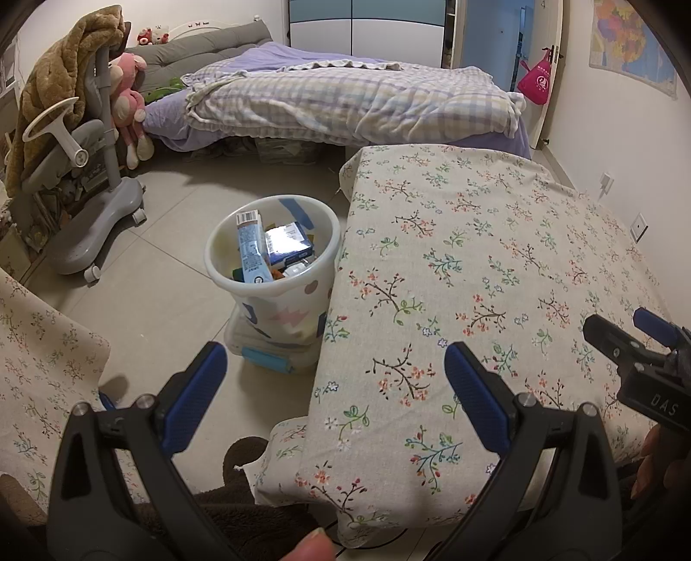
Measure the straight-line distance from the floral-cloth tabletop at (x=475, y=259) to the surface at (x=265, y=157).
roughly 1028 mm
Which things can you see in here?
I can see a bed with a checkered cover, a pink plush toy, a white bin with boxes in it, a floral cloth, a brown fuzzy blanket, a colorful map, a door and gripper jaws.
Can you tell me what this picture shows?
It shows a bedroom seen from behind dark gripper jaws, with a flower-patterned cloth over a flat surface, a white bin holding boxes, and a bed at the back.
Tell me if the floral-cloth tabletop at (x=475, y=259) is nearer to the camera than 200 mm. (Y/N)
N
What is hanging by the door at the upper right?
It is a bright pinkish-red bag.
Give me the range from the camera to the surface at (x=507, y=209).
roughly 357 mm
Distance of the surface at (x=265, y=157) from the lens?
roughly 1060 mm
